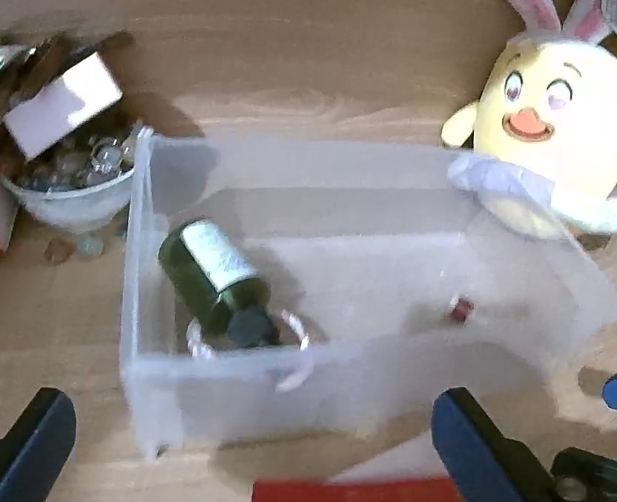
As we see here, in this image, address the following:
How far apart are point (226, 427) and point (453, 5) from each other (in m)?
0.38

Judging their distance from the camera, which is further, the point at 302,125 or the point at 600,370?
the point at 302,125

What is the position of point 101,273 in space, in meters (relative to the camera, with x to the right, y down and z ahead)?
(-0.132, 0.014, 0.271)

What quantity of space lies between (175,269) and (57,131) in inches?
4.71

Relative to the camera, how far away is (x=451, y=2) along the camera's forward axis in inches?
13.74

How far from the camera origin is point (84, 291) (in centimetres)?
25.6

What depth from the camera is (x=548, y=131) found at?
0.31 meters

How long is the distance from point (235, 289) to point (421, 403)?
0.11 metres

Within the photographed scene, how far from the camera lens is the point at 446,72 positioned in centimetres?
39.6

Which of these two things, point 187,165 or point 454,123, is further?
point 454,123

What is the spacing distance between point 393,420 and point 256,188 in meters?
0.17

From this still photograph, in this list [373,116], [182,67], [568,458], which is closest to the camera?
[568,458]

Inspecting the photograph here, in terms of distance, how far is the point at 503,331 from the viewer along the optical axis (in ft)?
0.61

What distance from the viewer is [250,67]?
1.114 ft

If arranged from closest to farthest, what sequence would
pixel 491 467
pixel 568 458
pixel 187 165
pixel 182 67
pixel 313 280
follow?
pixel 491 467, pixel 568 458, pixel 187 165, pixel 313 280, pixel 182 67

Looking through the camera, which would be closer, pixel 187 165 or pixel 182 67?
pixel 187 165

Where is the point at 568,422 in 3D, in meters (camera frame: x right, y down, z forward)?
(0.167, 0.104, 0.239)

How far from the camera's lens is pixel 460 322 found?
28.1cm

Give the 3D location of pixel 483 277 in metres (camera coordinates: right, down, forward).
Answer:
(0.134, 0.019, 0.329)

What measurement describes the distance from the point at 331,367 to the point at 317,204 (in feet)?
0.54

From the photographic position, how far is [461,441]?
9.5 cm

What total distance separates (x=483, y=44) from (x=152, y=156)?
1.067 ft

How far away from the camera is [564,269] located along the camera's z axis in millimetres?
260
